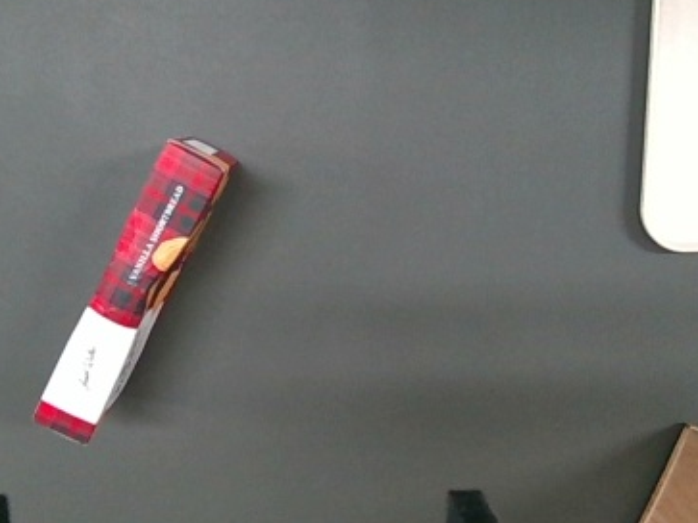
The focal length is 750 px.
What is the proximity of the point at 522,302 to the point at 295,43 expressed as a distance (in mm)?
260

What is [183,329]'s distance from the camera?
1.856 feet

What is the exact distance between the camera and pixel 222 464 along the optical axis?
585 millimetres

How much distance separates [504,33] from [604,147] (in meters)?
0.113

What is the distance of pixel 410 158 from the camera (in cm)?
55.9

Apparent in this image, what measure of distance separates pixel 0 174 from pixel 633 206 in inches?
18.66

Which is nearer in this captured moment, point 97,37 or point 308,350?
point 97,37

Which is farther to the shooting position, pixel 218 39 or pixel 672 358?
pixel 672 358

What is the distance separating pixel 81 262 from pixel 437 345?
0.916 ft

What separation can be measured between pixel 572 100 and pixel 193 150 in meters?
0.282

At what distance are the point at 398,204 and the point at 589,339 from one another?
0.183 meters

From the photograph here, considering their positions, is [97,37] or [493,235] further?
[493,235]

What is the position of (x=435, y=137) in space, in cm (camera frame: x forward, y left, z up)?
(55.8, -6.3, 9.1)

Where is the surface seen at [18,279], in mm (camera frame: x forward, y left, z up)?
(544, 251, -14)

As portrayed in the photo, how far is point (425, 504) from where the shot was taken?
623 millimetres

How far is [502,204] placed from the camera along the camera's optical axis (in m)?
0.572

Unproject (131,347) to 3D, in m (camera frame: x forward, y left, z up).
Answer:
(0.500, 0.149, -0.059)

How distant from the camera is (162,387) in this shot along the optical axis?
57.1 centimetres

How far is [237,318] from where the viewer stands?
0.567 meters

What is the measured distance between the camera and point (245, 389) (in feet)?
1.893

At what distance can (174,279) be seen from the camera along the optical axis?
50.6cm
